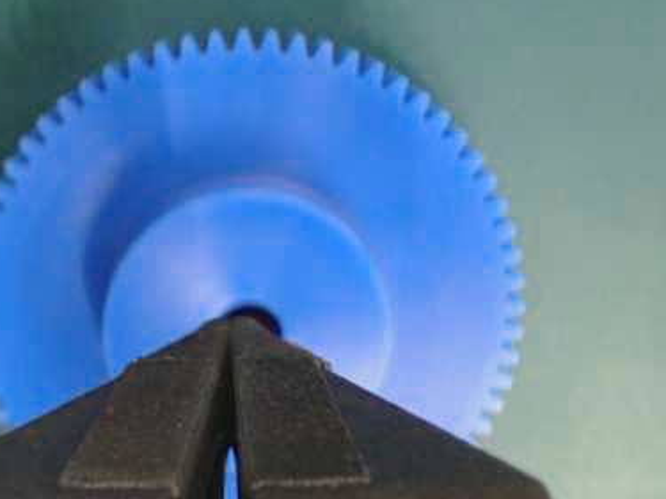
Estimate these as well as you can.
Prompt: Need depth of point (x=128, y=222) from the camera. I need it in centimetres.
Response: 20.6 cm

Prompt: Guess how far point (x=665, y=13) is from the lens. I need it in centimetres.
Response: 22.1 cm

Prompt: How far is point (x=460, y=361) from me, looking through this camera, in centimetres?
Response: 21.9 cm

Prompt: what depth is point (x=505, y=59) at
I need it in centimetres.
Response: 22.1 cm

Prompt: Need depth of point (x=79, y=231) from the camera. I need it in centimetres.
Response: 20.7 cm

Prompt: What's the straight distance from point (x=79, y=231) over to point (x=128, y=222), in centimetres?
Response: 1.0 cm

